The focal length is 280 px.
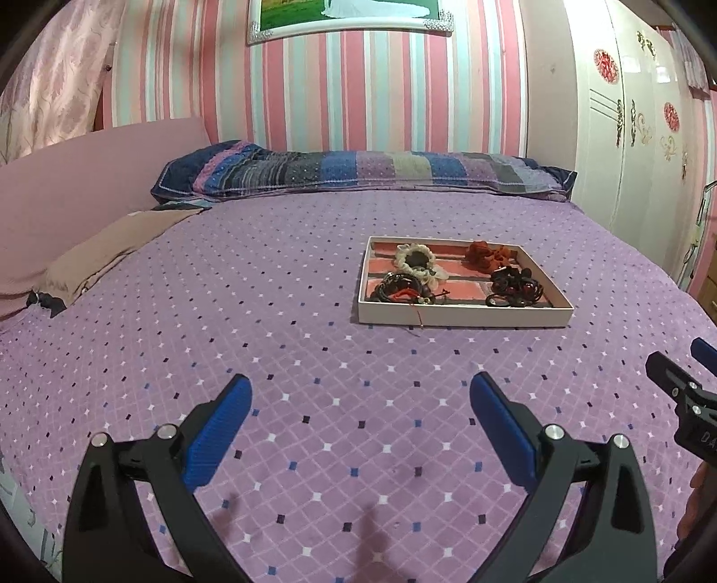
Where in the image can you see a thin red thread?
(419,314)

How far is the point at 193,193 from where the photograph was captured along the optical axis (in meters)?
1.167

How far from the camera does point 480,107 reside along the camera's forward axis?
4.536 ft

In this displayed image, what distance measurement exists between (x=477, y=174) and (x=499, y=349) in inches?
42.09

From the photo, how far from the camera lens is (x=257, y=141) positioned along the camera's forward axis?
1613mm

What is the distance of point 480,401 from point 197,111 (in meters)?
2.324

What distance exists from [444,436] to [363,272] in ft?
0.901

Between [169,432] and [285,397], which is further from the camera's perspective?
[285,397]

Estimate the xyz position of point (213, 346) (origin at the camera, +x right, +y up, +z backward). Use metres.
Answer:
(-0.193, -0.070, -0.326)

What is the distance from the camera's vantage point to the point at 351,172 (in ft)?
3.668

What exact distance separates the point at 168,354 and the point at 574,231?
1.136 m

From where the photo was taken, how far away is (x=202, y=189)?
1.164 metres

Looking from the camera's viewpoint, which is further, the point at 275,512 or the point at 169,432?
the point at 275,512

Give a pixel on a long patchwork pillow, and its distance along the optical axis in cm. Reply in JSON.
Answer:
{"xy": [359, 172], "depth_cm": 111.6}

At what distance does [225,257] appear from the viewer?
23.20 inches

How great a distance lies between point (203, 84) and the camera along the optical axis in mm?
1342

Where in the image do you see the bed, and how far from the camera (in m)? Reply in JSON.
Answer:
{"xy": [224, 314], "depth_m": 0.392}

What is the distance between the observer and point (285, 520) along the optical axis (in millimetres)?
157

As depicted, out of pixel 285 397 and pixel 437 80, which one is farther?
pixel 437 80

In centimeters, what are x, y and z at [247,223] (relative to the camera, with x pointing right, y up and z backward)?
(-34.8, 22.2, -79.2)
